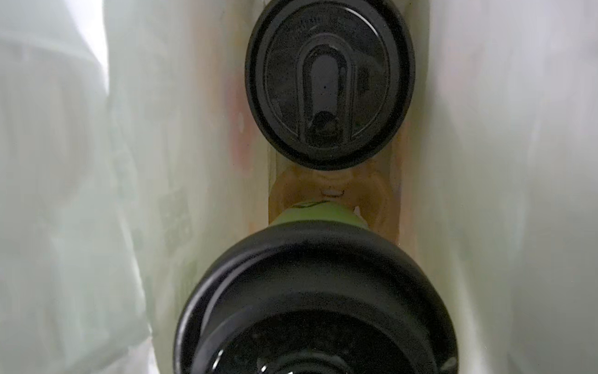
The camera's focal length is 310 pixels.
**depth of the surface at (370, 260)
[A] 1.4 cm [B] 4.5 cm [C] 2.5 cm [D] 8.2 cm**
D

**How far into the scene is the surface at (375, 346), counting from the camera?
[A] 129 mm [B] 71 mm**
B

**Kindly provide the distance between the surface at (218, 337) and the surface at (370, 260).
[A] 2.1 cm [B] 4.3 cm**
B

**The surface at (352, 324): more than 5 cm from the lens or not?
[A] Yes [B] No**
A

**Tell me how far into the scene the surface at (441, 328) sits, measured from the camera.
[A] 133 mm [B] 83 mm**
B

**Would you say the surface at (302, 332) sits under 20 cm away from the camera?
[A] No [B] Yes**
B

